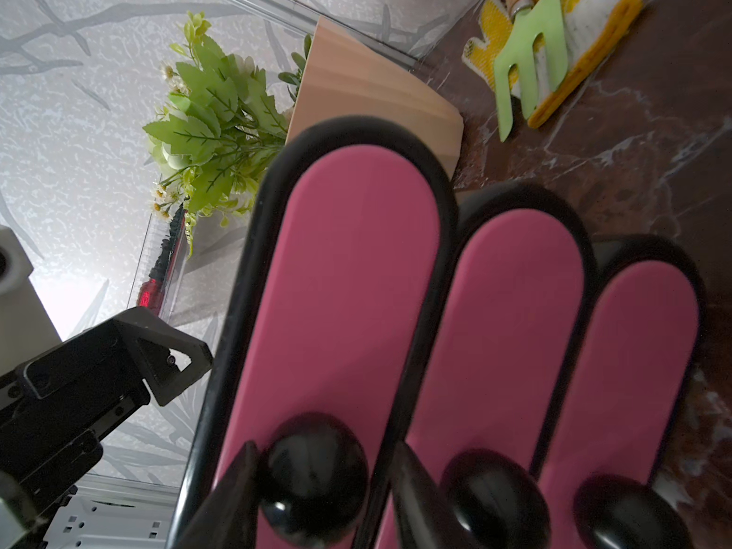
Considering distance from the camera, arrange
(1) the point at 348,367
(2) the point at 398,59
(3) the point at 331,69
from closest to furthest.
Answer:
(1) the point at 348,367 → (3) the point at 331,69 → (2) the point at 398,59

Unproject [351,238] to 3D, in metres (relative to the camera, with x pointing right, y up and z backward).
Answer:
(-0.005, 0.009, -0.089)

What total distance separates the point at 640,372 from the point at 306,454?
0.12m

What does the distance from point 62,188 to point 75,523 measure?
1.754ft

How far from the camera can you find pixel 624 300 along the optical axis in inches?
4.69

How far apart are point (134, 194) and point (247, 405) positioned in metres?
0.68

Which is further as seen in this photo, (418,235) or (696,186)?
(696,186)

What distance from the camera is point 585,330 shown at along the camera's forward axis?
0.383 feet

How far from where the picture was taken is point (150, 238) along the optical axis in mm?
574

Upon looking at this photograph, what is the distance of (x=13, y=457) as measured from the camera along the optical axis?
5.53 inches

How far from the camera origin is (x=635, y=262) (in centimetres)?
11.8

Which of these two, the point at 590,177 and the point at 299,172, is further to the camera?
the point at 590,177

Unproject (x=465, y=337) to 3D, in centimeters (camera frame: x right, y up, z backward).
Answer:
(3.0, -1.8, -10.2)

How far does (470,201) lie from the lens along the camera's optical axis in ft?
0.34

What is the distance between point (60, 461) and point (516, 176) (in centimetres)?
35.7

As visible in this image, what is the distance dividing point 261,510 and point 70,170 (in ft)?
2.44

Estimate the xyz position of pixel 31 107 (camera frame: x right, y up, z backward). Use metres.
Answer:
(-0.613, 0.286, -0.496)

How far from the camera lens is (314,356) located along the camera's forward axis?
90 millimetres

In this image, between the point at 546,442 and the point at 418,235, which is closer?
the point at 418,235

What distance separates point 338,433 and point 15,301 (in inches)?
7.91

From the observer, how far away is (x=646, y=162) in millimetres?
190

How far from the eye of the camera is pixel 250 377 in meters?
0.09

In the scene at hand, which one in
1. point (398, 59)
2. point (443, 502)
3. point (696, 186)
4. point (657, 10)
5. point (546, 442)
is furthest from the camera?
point (398, 59)
